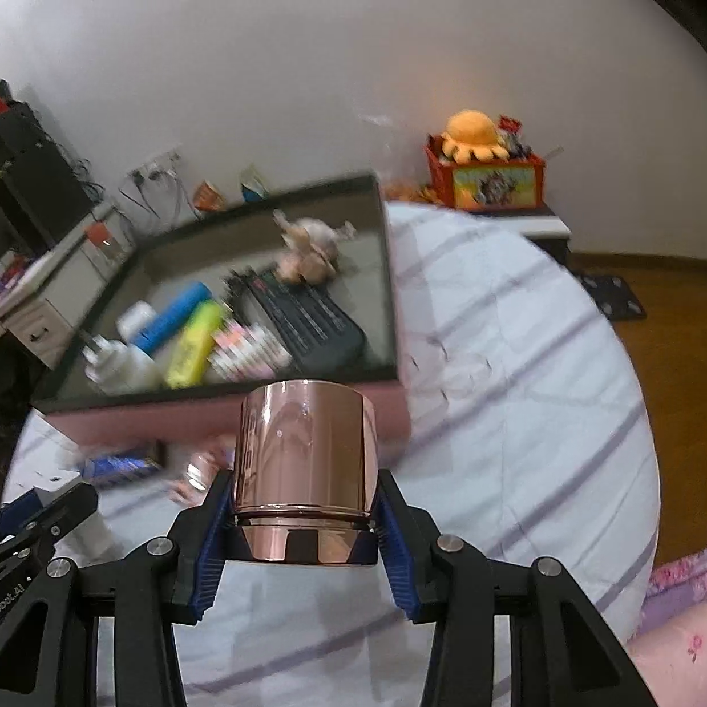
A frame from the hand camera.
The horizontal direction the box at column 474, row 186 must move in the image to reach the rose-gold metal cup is left.
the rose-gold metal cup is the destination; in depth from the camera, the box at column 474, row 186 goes closer
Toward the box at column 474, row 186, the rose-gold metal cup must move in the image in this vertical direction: up.
